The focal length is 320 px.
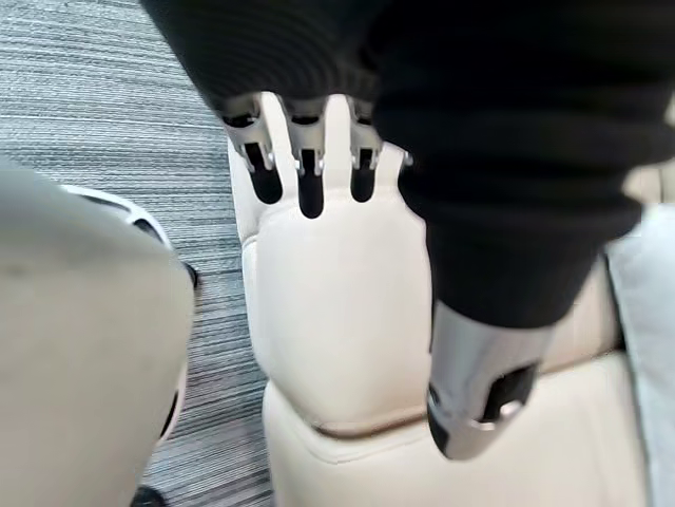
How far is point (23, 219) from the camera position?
138 mm

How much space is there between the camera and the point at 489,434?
80mm

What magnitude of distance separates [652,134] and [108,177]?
2.256ft

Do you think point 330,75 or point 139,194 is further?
point 139,194

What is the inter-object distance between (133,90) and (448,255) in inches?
28.51

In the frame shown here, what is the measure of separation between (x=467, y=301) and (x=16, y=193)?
0.634ft

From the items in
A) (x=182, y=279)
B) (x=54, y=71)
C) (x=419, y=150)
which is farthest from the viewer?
(x=54, y=71)

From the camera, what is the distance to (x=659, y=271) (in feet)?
1.212

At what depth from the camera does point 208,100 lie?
93mm

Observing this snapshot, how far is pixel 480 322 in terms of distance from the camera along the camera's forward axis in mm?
62

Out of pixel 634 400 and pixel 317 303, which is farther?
pixel 634 400

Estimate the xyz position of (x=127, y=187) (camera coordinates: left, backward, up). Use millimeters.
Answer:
(383, -557, 130)

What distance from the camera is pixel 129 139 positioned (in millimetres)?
565

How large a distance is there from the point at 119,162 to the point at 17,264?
528 millimetres

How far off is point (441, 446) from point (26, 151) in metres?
0.721

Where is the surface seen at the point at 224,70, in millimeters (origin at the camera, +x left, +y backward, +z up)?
(28, -74, 44)

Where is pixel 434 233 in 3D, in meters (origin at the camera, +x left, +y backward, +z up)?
(-0.017, -0.061, 0.005)

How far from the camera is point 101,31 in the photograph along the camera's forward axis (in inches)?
22.24

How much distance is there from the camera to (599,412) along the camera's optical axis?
38.6 cm

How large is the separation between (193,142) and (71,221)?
0.519m

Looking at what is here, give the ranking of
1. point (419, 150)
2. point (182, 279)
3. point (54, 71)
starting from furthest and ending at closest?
point (54, 71) > point (182, 279) > point (419, 150)

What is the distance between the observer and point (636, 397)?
40.8cm

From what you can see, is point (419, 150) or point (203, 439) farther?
point (203, 439)
